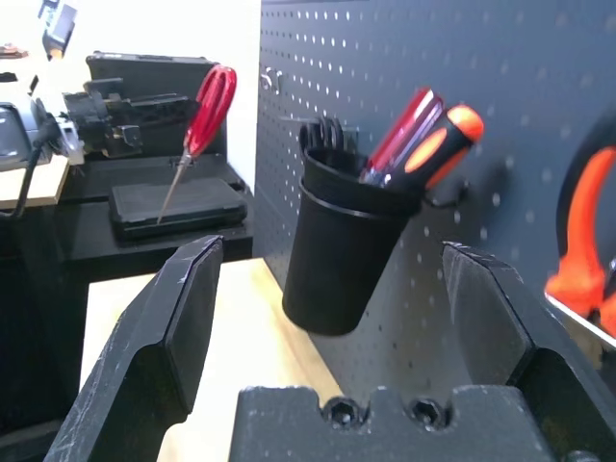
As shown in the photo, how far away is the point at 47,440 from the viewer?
864mm

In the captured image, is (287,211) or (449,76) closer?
(449,76)

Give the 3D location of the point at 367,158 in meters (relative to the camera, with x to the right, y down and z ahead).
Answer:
(0.060, -0.066, 0.355)

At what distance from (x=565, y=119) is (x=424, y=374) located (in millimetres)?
222

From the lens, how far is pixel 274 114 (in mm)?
576

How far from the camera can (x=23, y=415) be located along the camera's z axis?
3.058 feet

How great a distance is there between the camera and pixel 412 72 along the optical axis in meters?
0.294

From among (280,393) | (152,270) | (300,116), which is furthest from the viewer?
(152,270)

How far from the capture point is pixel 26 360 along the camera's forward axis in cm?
86.9

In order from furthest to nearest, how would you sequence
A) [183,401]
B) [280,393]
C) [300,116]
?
1. [300,116]
2. [183,401]
3. [280,393]

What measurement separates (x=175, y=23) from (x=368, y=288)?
158.3cm

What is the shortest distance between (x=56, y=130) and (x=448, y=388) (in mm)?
372

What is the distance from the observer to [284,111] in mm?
537

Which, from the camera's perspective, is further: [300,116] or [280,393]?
[300,116]

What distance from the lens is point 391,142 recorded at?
257mm

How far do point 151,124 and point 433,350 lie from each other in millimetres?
317

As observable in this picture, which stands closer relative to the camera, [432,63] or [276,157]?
[432,63]

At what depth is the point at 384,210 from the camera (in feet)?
0.733

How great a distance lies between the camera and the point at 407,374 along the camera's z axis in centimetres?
34.3

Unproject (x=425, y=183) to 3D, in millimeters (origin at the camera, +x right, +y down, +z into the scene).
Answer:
(74, -27, 227)

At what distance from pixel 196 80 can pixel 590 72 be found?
1.469 metres

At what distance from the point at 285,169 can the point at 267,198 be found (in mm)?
104

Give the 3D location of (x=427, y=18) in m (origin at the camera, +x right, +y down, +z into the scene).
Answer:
(0.091, -0.152, 0.274)
